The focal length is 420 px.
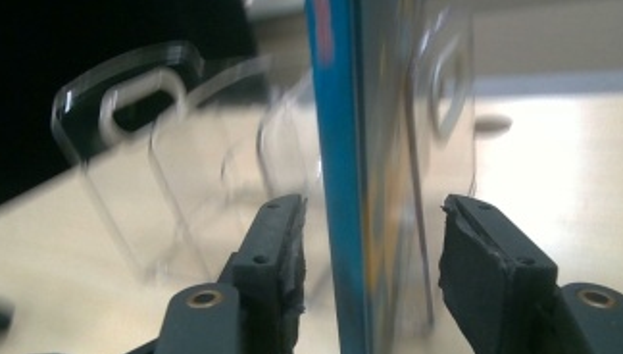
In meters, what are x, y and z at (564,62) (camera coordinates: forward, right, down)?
(1.336, 0.829, -0.376)

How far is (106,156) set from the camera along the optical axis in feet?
1.01

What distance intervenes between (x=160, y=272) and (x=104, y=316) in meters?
0.05

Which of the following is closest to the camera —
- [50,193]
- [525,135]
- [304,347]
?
[304,347]

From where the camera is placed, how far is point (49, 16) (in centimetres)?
126.8

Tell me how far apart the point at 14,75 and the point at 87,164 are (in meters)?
1.13

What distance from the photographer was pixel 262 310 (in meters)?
0.07

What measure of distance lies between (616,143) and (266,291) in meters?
0.40

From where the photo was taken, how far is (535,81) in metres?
1.40

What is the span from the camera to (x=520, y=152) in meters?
0.38

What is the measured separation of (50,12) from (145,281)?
1.25 meters

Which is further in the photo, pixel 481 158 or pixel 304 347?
pixel 481 158

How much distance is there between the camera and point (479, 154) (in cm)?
39.1

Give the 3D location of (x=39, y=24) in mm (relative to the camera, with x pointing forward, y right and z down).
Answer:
(1243, -766, -430)

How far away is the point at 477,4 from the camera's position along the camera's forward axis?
1.35m

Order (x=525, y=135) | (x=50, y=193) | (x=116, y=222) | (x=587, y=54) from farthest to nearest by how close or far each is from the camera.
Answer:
(x=587, y=54) > (x=50, y=193) > (x=525, y=135) > (x=116, y=222)

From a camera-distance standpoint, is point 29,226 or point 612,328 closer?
point 612,328

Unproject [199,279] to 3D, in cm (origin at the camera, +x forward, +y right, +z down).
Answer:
(31.7, -8.4, 7.8)

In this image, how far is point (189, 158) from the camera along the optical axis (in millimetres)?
297

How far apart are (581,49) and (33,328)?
154.4 centimetres

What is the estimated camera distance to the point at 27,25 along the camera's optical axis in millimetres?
1216

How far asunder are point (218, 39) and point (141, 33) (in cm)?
26.5
